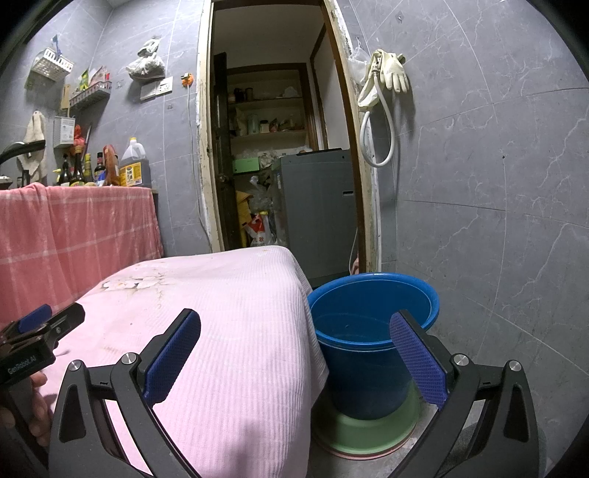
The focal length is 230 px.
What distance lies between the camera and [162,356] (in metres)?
0.070

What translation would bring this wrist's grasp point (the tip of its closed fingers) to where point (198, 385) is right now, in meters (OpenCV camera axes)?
(-0.081, 0.083, 0.025)

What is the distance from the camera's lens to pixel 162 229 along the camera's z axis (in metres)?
0.871

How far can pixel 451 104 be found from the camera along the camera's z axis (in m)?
0.482

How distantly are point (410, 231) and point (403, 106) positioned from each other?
546mm

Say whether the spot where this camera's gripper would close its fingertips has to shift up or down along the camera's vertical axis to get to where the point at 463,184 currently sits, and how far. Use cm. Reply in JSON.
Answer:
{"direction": "up", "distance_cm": 22.8}

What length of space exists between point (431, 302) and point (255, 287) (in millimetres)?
322

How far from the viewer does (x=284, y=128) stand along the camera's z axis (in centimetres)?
205.6

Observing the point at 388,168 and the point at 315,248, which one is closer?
the point at 388,168

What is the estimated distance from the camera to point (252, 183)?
6.159ft

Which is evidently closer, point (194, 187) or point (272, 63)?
point (194, 187)

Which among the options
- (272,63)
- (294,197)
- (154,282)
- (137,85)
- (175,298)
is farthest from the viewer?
(272,63)

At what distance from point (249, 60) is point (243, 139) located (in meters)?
0.903

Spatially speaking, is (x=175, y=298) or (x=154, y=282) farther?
(x=154, y=282)

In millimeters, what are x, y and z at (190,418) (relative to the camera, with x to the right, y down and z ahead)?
(-79, 133, 122)

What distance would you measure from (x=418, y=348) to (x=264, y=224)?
1.838 metres

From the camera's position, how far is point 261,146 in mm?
2070

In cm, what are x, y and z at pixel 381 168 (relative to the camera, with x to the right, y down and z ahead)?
(40.9, -35.2, 94.5)

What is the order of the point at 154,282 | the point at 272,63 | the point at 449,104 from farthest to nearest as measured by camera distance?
the point at 272,63 > the point at 449,104 > the point at 154,282

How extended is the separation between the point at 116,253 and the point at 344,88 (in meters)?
1.215

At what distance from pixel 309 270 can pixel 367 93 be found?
3.450 ft

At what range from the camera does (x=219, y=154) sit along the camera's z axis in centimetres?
161.3

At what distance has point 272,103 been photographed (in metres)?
1.987

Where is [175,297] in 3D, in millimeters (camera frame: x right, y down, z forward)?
(-167, 74, 287)

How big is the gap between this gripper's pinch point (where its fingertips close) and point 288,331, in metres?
0.134

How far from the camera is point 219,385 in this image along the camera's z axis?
160mm

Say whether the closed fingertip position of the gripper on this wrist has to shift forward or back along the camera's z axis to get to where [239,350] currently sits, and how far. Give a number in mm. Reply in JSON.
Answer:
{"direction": "forward", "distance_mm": 75}
